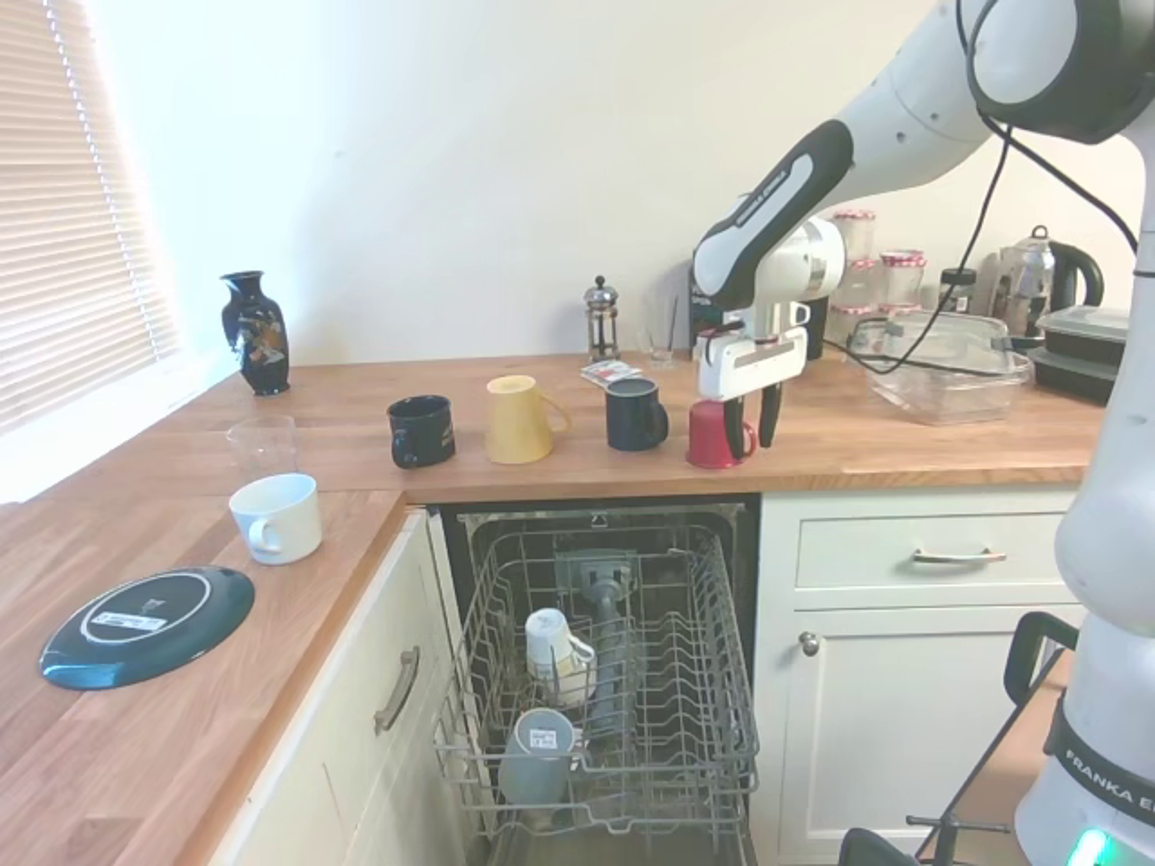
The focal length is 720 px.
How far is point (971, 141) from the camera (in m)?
0.60
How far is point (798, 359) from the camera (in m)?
1.02
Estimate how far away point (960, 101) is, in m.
0.57
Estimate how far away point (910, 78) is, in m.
0.59
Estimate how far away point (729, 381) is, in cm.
92.2
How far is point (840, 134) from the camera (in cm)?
64.3
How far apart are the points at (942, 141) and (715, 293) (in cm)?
27.0
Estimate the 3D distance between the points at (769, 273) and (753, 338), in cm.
15.5
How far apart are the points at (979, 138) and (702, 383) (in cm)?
41.4
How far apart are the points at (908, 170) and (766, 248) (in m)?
0.15
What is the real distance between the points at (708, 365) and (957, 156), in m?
0.37
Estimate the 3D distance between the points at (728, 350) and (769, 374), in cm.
10.3
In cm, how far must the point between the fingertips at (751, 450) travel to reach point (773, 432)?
4.2
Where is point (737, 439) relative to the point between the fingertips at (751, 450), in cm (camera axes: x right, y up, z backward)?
-2.9, 1.6, 3.6
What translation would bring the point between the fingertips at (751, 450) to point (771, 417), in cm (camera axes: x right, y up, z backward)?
2.7, 4.6, 0.4
